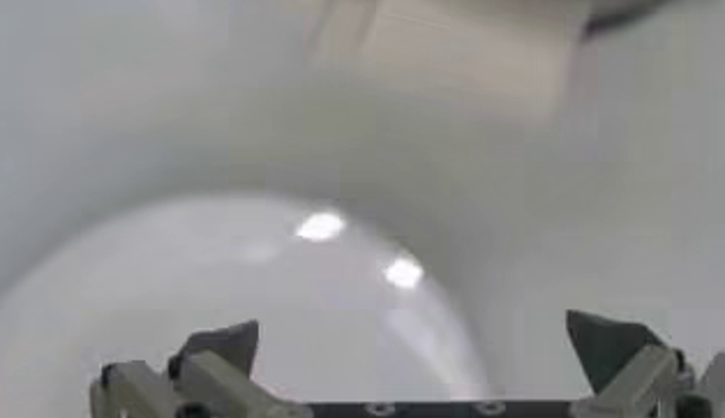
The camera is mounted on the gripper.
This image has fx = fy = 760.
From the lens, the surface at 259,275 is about 17 inches away.
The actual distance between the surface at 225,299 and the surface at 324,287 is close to 2 inches.
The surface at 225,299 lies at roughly 17 inches from the camera.
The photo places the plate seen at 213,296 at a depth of 17 inches.
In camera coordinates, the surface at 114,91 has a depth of 17 inches.
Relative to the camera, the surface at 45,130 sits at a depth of 17 inches.
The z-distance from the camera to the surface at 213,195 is 17 inches.
